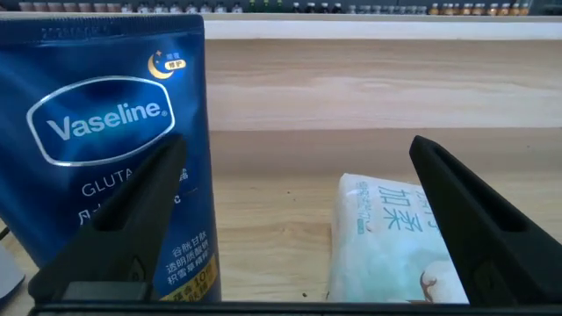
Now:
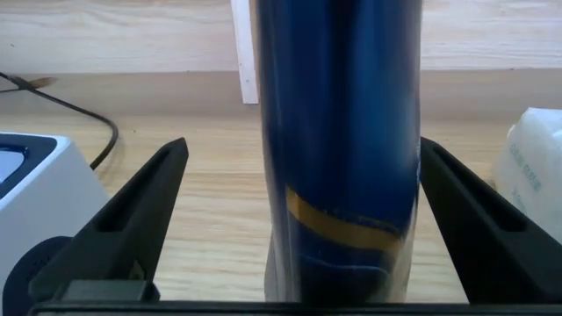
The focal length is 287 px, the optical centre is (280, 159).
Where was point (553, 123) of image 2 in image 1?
[350, 185]
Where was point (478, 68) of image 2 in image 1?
[348, 129]
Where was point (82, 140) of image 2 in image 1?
out of view
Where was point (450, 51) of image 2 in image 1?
[326, 117]
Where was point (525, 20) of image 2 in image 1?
[372, 97]
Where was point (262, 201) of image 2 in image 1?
hidden
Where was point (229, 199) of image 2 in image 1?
hidden
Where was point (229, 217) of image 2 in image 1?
hidden
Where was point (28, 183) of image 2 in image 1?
out of view
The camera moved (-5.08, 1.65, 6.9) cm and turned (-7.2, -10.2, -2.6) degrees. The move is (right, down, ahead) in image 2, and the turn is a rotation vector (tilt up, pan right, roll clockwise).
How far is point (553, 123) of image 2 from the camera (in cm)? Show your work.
Same point in image 1: (350, 185)
Lens distortion: small
Corrected for the turn = (350, 185) rotated by (7.2, 10.2, 2.6) degrees = (406, 154)
Disparity in x = 406 − 553 = -147 px
Pixels from centre = 406 − 280 = 126 px
Depth = (focal length × move right − pixels from centre × move ahead) ÷ disparity = (287 × (-5.08) − 126 × 6.9) ÷ (-147) = (-1457.96 − 869.4) ÷ (-147) = -2327.36 ÷ (-147) = 15.8 cm
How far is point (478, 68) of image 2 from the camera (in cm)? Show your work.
Same point in image 1: (348, 129)
Lens distortion: small
Corrected for the turn = (348, 129) rotated by (7.2, 10.2, 2.6) degrees = (409, 93)
Disparity in x = 409 − 478 = -69 px
Pixels from centre = 409 − 280 = 129 px
Depth = (focal length × move right − pixels from centre × move ahead) ÷ disparity = (287 × (-5.08) − 129 × 6.9) ÷ (-69) = (-1457.96 − 890.1) ÷ (-69) = -2348.06 ÷ (-69) = 34.0 cm
